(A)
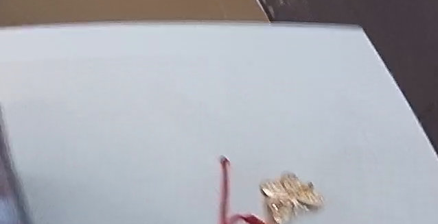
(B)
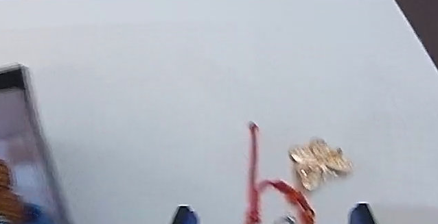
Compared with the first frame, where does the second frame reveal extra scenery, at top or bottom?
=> bottom
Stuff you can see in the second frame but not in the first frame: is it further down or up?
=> down
